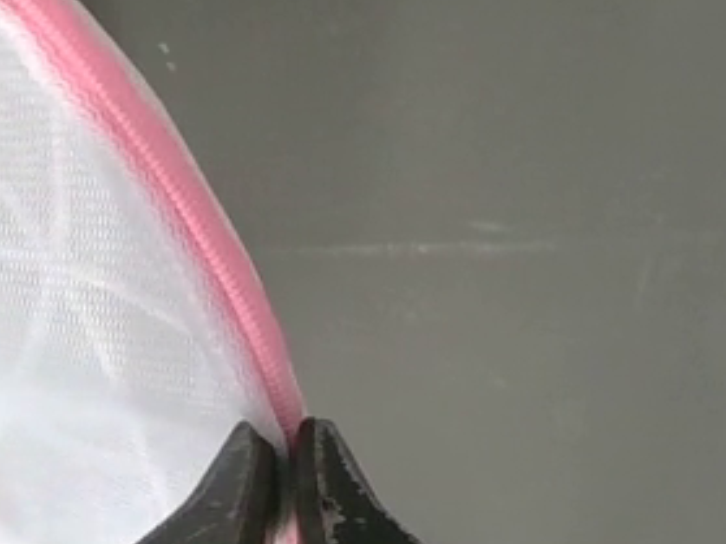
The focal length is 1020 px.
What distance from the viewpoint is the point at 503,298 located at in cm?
32.6

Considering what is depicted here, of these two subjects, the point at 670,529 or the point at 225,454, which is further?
the point at 670,529

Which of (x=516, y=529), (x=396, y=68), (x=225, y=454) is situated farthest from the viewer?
(x=516, y=529)

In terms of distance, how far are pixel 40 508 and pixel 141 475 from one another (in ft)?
0.101

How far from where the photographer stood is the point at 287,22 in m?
0.286

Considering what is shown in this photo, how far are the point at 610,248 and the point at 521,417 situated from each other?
6.4cm

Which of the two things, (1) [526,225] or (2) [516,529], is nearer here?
(1) [526,225]

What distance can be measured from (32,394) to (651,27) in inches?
8.33

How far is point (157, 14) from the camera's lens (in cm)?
28.1

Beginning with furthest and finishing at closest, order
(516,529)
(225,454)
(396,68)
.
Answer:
1. (516,529)
2. (396,68)
3. (225,454)

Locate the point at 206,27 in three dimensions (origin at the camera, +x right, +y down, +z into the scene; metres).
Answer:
(-0.044, -0.068, 0.284)

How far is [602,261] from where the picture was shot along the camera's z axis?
0.326m

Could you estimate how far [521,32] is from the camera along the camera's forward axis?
29.7cm

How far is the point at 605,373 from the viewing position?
341 mm

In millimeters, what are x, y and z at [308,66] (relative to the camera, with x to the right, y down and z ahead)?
(-16, -58, 292)

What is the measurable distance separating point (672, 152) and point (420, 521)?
0.148 m

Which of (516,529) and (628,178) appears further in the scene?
(516,529)

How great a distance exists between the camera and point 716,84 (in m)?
0.311

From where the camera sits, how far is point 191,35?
284mm

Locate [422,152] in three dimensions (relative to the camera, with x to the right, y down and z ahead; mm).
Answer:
(17, -35, 305)

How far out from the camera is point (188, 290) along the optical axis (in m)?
0.139

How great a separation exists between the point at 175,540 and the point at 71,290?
0.072m

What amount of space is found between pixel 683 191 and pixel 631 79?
40 mm
